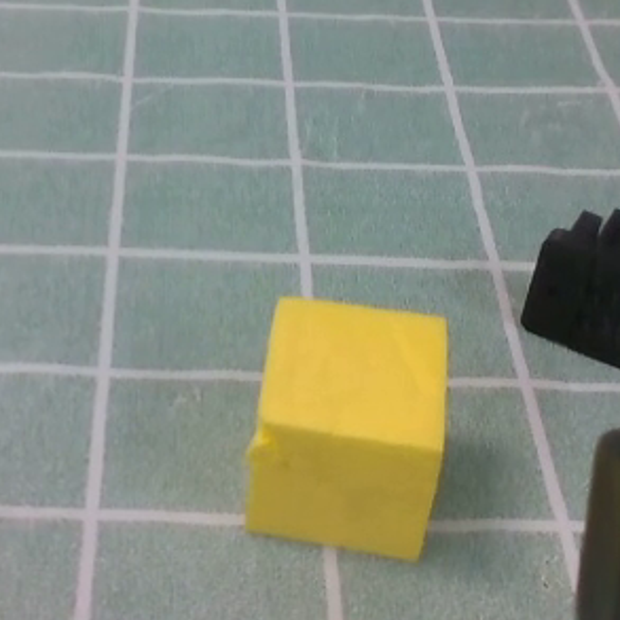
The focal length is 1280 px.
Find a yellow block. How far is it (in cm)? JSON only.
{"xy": [354, 428], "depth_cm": 23.7}
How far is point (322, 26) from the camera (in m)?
0.411
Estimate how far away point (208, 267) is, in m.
0.321
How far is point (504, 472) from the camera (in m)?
0.274
